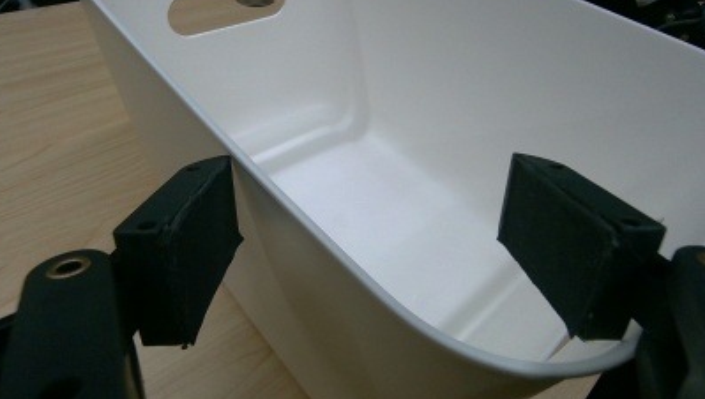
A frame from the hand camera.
Depth estimate for point (260,380), please. No need to be exact.
Answer:
8 in
camera to point (60,16) distance pls
No need to be exact.
Answer:
16 in
Figure out whether point (534,371) or point (410,89) is nearer the camera.
Answer:
point (534,371)
